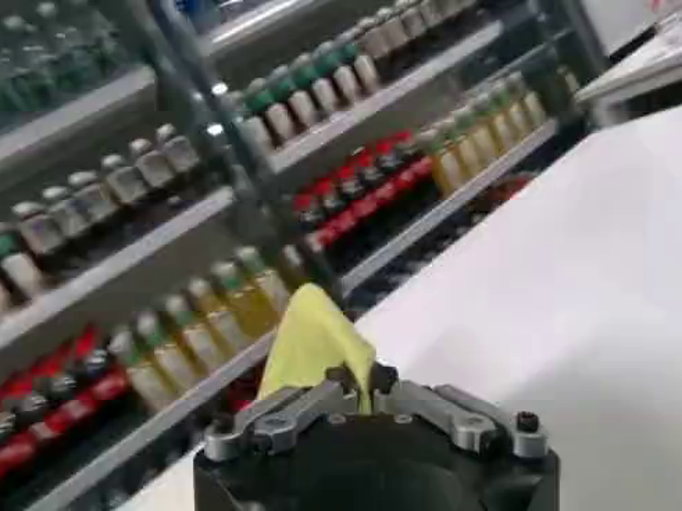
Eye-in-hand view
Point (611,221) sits 52.9 centimetres from the camera.
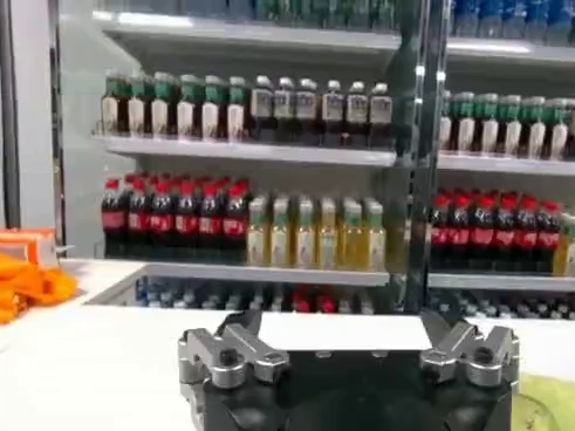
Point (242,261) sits 118.4 centimetres from the camera.
